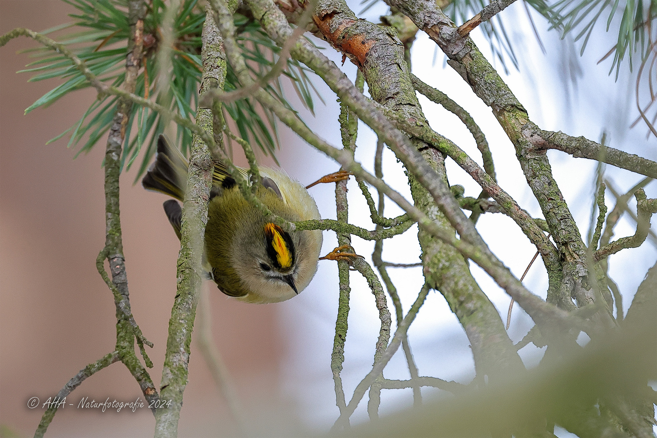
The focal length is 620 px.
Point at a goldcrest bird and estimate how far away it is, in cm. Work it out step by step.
Position in the image: (245, 230)
Edge pixels: (155, 157), (309, 280)
Apparent size = sqrt((309 - 155)^2 + (280 - 157)^2) = 197 px
Physical size ≈ 7.2 cm
Depth = focal length * physical size / apparent size = 620 * 7.2 / 197 = 22.7 cm
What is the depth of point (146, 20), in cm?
15.9
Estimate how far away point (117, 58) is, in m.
0.17
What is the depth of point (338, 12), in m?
0.13
